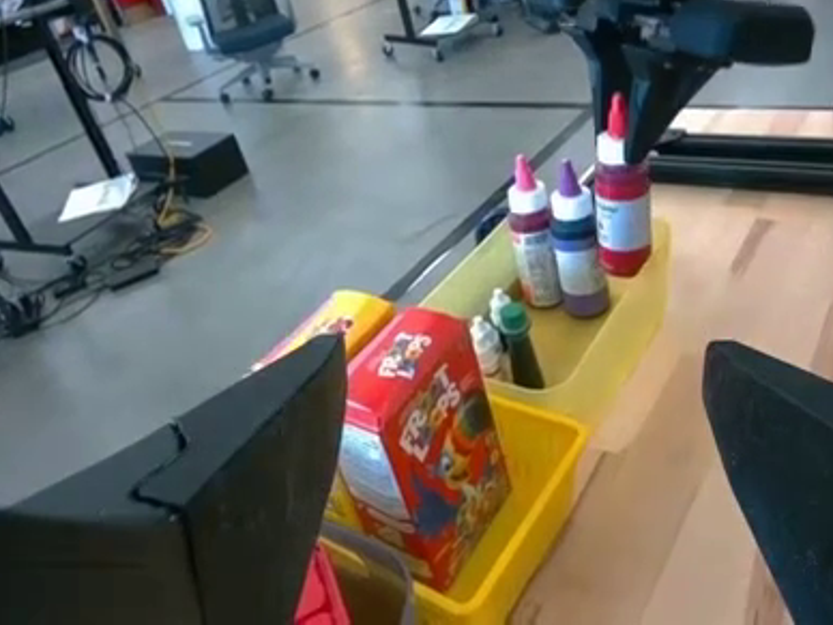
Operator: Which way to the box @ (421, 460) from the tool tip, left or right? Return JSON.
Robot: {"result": "left"}
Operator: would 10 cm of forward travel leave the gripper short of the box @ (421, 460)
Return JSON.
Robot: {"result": true}
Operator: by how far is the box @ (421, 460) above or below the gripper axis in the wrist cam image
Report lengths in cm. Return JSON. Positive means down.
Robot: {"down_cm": 14.4}
